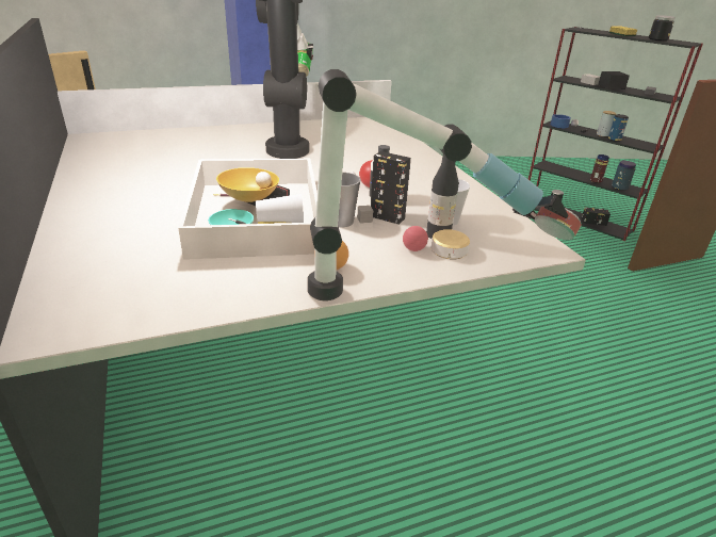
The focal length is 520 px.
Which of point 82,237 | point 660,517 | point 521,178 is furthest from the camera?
point 660,517

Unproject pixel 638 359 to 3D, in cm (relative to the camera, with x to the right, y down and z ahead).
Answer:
(106.4, 34.4, 194.7)

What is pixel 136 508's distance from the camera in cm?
136.5

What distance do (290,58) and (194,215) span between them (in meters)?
0.591

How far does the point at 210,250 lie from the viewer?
3.640 feet

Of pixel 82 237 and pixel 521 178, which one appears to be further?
pixel 82 237

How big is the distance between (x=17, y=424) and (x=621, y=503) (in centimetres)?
147.0

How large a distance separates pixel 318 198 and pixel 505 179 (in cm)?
35.8

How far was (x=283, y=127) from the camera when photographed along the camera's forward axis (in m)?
1.619

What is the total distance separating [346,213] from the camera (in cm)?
124.5

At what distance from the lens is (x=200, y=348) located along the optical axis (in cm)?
190.2

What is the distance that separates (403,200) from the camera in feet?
4.162

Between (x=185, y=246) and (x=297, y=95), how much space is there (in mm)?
682

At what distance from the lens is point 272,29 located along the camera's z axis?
146.1 cm

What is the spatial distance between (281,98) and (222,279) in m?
0.743

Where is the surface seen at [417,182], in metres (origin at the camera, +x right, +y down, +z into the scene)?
(0.175, -0.255, 1.528)

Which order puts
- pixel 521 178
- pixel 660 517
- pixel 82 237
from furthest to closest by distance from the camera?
pixel 660 517, pixel 82 237, pixel 521 178

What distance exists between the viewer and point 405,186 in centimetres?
125.4

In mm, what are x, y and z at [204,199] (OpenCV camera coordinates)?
(-403, -181, 1359)

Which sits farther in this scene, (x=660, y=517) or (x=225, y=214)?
(x=660, y=517)

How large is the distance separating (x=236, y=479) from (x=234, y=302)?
2.317 ft

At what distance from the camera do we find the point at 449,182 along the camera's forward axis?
1.154m
